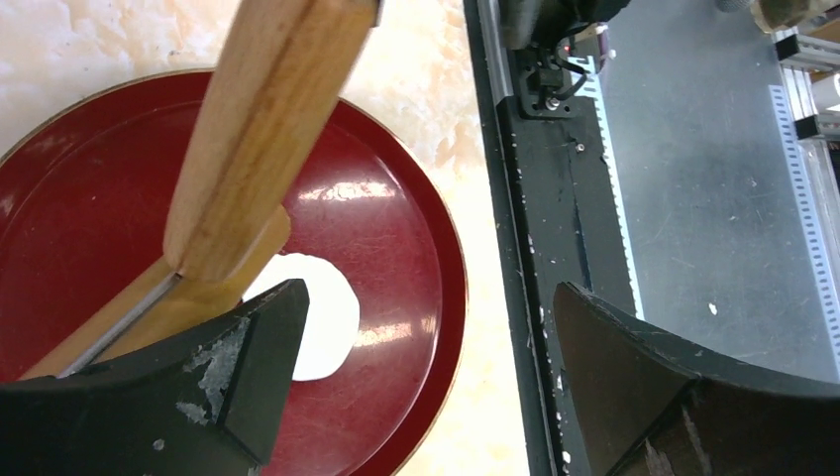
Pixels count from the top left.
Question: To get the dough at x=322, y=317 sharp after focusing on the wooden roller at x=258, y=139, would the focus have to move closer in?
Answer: No.

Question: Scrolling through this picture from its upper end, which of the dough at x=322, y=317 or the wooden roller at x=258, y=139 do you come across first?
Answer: The wooden roller.

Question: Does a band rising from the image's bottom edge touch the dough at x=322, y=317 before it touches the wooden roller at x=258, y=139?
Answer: Yes.

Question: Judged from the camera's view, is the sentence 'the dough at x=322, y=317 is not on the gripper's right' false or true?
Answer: True.

